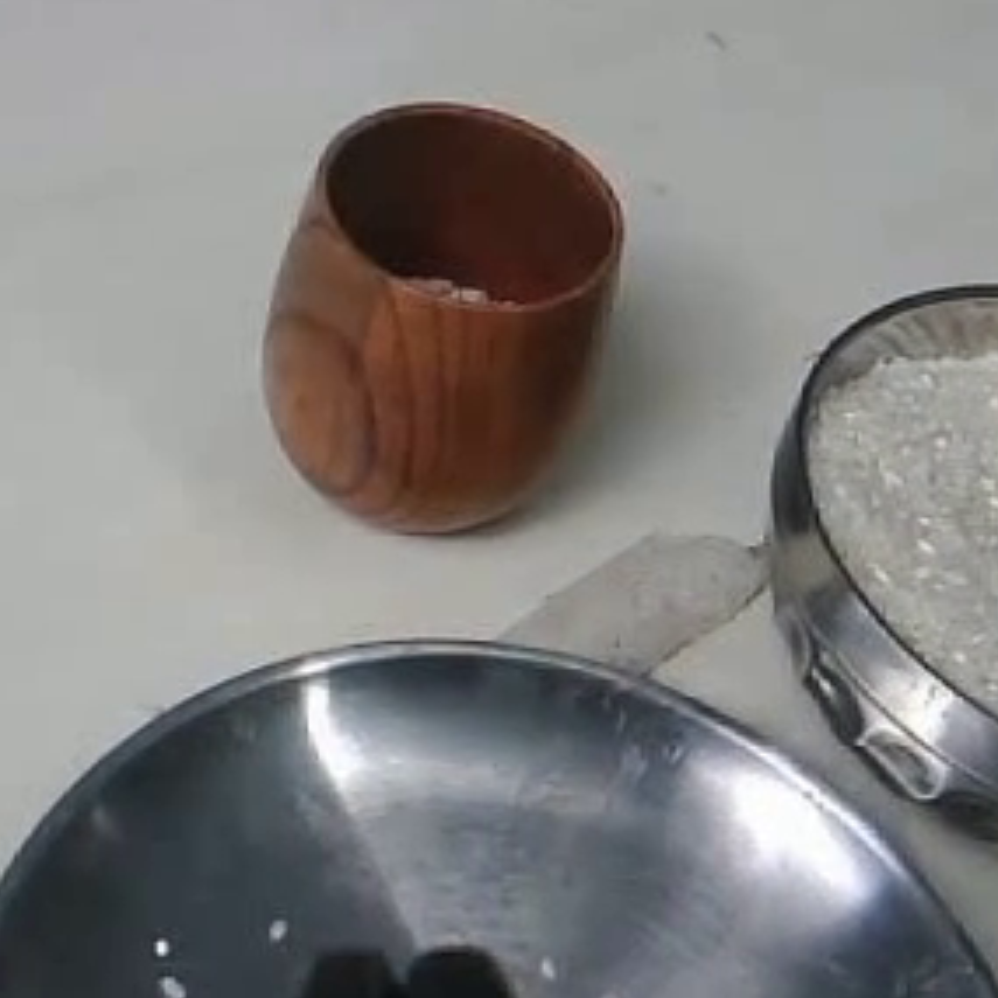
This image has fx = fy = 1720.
For a 50 millimetres opening, is the wooden cup located at (421, 390) narrow enough? True or false? False
What depth would a depth sensor at the camera report for the wooden cup located at (421, 390) (mm)? 353
